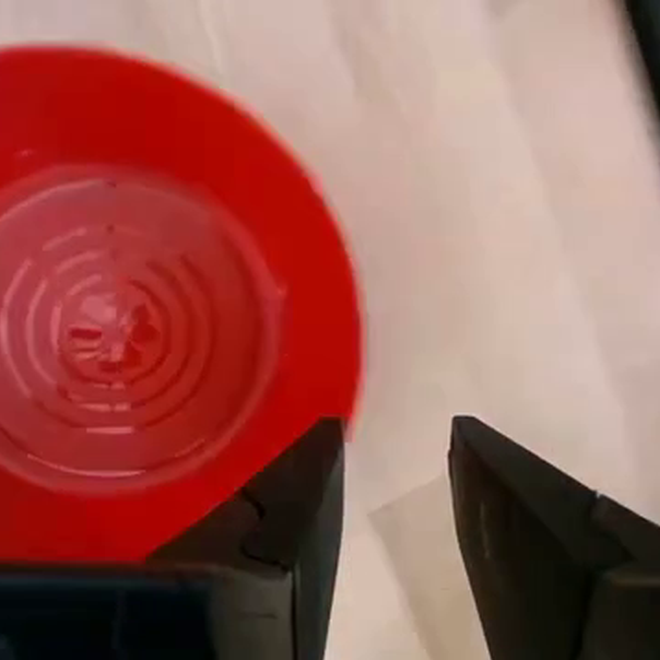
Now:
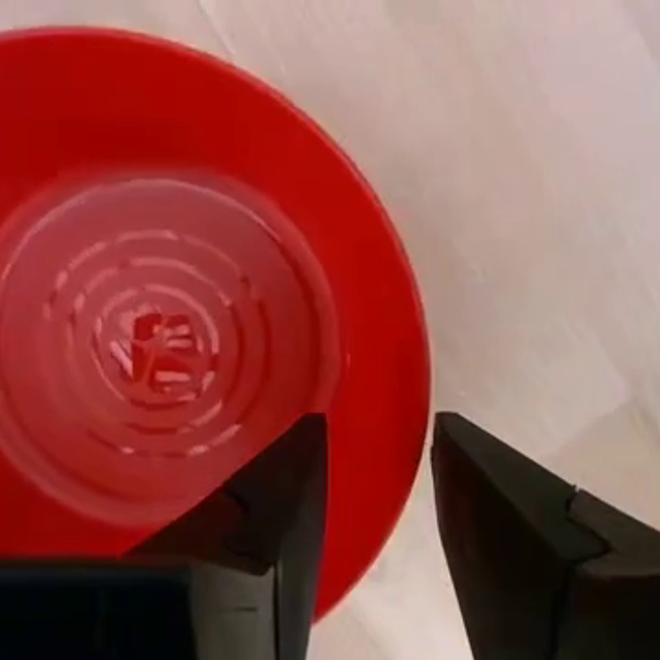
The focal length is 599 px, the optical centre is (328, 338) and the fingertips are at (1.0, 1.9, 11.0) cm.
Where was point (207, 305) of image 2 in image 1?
[159, 297]
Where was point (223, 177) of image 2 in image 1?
[190, 187]
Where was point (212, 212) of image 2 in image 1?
[174, 215]
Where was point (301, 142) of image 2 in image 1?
[274, 165]
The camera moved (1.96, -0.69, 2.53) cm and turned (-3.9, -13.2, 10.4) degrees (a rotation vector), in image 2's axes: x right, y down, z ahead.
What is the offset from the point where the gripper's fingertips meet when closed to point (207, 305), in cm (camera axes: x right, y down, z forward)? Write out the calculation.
In image 1: (159, 297)
Lens distortion: small
With the camera's turn undone = (159, 297) rotated by (3.9, 13.2, -10.4) degrees = (292, 276)
Shift in x = 292 - 207 = 85 px
Pixels from centre = 292 - 328 = -36 px
Depth = (focal length * move right - pixels from centre * move ahead) / shift = (599 * 1.96 - (-36) * 2.53) / 85 = (1174.04 - (-91.08)) / 85 = 1265.12 / 85 = 14.9 cm
Right of the camera = (x - centre x) * depth / focal length = (207 - 328) * 14.9 / 599 = -3.0 cm
Down from the camera = (y - centre y) * depth / focal length = (305 - 338) * 14.9 / 599 = -0.8 cm
From the fingertips = (right, down, depth) - fingertips = (-3.0, -0.8, 14.9) - (1.0, 1.9, 11.0) = (-4.0, -2.7, 3.9) cm
Would the fingertips close on that exact spot? no
